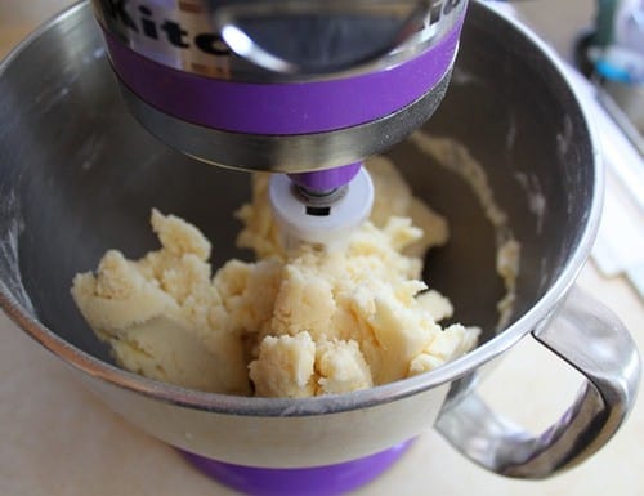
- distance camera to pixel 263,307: 51 cm
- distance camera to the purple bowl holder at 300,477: 51 cm
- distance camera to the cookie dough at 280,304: 48 cm
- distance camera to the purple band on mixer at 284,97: 38 cm
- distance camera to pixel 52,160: 53 cm
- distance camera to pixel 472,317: 56 cm
